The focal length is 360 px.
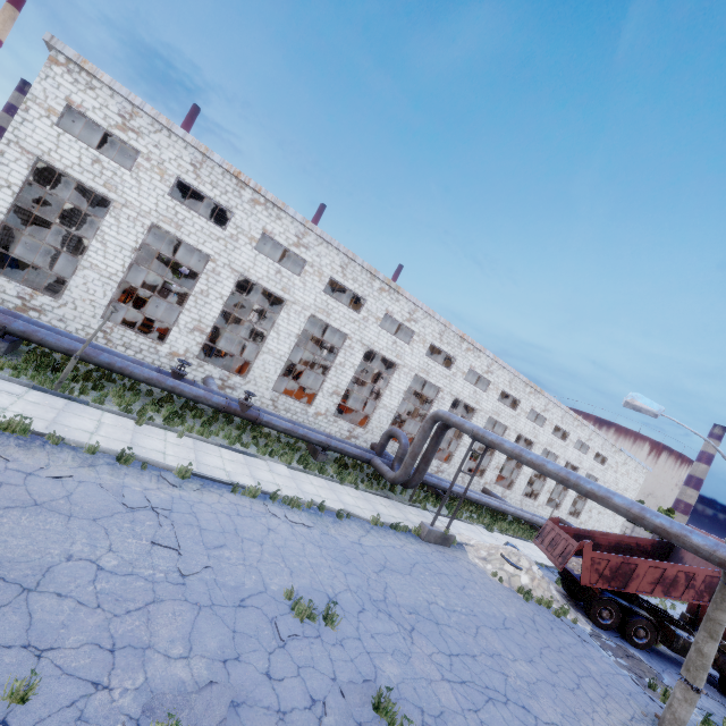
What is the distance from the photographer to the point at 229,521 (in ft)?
31.4

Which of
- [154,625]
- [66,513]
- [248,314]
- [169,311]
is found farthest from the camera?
[248,314]

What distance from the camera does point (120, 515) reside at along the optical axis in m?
7.75

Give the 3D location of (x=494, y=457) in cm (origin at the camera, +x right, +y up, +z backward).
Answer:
(1154, -835, -3198)

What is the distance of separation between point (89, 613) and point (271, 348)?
53.4ft

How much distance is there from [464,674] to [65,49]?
25.0 meters

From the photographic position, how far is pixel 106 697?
451 cm

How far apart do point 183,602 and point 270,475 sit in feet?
24.7

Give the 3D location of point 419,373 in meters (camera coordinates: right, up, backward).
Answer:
(4.07, -0.78, -26.30)

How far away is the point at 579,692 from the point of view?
9.95 metres

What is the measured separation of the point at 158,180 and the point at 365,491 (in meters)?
17.8

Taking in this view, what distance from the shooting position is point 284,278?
20516 mm

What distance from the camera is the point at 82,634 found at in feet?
16.6

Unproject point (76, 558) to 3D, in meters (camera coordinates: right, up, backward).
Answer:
(-4.89, -3.34, -6.20)

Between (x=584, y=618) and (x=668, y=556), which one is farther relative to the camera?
(x=668, y=556)

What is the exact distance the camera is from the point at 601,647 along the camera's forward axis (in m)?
13.7

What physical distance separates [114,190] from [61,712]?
18596 millimetres

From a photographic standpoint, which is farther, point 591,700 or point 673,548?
point 673,548

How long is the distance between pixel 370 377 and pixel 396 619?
121 ft

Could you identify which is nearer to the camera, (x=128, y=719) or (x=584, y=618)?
(x=128, y=719)

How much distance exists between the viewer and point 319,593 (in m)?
8.51

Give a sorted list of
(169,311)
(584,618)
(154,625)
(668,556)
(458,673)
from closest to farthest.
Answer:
(154,625) → (458,673) → (584,618) → (668,556) → (169,311)

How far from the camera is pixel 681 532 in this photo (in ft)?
30.7
